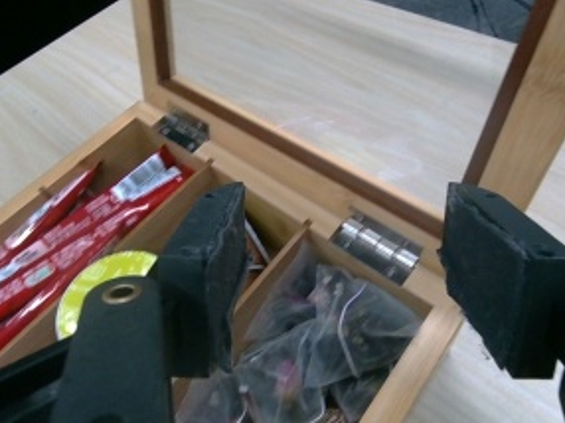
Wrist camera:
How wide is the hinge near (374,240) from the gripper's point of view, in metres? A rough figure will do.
0.02 m
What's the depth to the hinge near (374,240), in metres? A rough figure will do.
I'd say 0.20 m.
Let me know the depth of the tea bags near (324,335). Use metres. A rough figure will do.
0.18 m, roughly.
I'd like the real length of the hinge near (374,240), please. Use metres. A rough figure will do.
I'd guess 0.04 m.
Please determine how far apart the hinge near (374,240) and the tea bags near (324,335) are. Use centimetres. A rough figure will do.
roughly 5 cm
